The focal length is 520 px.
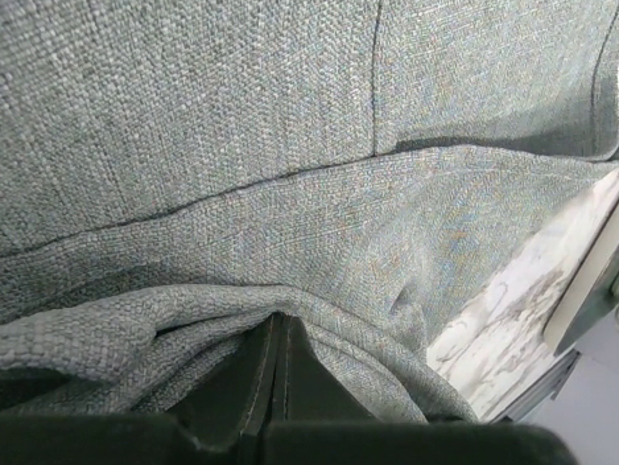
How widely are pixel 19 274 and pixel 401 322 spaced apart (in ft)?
0.473

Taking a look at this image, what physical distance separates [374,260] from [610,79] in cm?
15.0

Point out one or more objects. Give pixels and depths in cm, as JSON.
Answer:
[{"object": "grey-green napkin", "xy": [273, 110], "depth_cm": 11.5}]

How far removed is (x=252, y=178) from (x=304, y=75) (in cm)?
2.6

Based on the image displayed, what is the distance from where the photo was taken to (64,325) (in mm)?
89

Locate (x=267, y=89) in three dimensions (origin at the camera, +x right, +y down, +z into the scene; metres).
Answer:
(-0.009, -0.030, 0.111)

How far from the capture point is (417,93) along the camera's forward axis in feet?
0.492

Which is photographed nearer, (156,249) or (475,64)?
(156,249)

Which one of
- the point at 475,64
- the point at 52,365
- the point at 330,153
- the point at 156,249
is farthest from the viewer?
the point at 475,64

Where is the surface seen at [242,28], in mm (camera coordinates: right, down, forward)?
(-13, -39, 100)

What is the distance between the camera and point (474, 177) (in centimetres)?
18.8

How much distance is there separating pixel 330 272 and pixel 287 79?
6.3cm

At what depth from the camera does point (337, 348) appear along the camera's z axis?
0.536 feet

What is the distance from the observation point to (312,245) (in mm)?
143

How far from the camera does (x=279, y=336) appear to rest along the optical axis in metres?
0.123

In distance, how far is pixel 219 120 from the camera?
107mm

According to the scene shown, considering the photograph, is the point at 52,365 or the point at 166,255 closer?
the point at 52,365

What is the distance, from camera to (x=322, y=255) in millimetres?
149
